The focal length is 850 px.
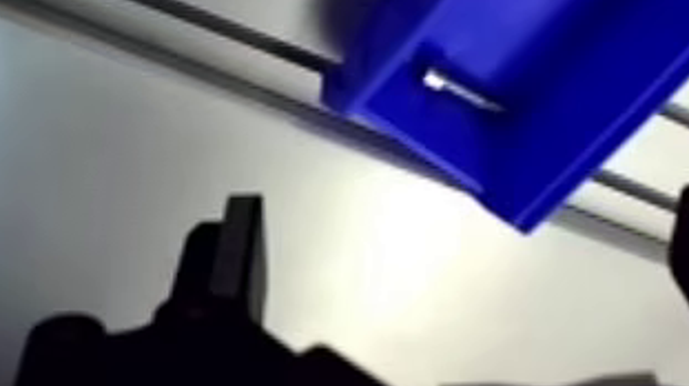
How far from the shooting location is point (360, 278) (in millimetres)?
473

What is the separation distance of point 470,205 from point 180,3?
0.585ft

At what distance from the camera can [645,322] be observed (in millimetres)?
484

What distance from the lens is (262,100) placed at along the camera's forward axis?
41.6 centimetres

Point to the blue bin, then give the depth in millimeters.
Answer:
[413, 16], 324 millimeters

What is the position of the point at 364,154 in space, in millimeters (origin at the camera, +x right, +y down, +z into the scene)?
(10, -19, 424)

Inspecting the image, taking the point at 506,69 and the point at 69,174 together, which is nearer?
the point at 506,69

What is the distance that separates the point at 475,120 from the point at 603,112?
7.8 cm

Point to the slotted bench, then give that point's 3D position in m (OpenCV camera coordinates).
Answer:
(9, 131), at (-0.177, -0.030, 0.427)

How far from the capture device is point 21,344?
522mm

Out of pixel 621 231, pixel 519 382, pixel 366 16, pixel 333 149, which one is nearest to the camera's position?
pixel 366 16

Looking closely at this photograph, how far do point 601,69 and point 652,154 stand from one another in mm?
83

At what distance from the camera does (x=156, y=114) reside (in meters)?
0.417

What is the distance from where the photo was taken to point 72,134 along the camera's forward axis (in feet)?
1.399

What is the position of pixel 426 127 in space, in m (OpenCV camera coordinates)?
(0.038, -0.030, 0.393)

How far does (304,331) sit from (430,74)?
0.596 ft

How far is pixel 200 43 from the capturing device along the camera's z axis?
40.5 centimetres

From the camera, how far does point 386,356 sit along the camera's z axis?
1.664ft

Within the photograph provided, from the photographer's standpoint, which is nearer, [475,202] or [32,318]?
[475,202]
